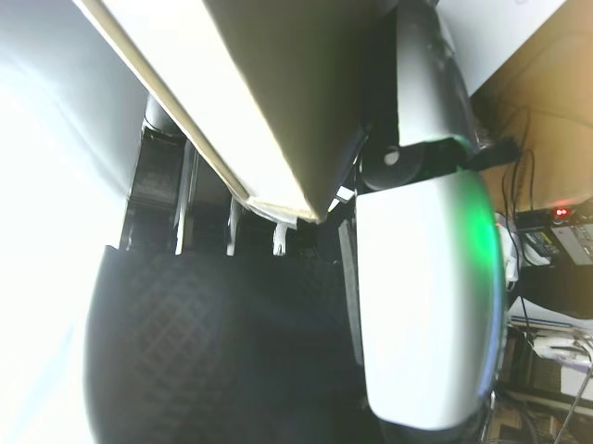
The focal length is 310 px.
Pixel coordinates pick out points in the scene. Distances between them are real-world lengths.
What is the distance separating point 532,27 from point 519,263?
67.7cm

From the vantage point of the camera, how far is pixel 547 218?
69.2 cm

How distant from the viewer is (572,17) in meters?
0.765

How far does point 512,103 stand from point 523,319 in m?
0.714

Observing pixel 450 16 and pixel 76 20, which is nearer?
pixel 76 20

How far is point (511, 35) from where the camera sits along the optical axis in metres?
0.376

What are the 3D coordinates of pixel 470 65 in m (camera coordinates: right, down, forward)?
(0.238, -0.259, 0.437)

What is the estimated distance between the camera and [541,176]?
0.731 meters

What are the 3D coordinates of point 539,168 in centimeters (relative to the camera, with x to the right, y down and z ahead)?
(57.6, -18.5, 74.5)

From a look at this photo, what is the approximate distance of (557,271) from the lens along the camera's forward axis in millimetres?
835

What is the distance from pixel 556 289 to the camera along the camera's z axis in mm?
861

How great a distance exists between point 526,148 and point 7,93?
1.012 metres

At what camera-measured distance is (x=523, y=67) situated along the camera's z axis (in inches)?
34.87

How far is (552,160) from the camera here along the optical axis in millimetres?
722

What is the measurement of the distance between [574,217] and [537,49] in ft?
1.801

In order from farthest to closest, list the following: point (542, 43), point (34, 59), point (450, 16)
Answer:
point (542, 43) > point (450, 16) > point (34, 59)

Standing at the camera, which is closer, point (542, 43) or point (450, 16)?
point (450, 16)

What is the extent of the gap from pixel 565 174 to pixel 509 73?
0.455m

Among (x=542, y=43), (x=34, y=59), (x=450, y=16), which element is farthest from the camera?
(x=542, y=43)

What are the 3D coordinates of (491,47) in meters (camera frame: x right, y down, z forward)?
(0.248, -0.262, 0.400)

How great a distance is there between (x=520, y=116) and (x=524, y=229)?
36.5 cm

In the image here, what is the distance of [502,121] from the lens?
36.55 inches
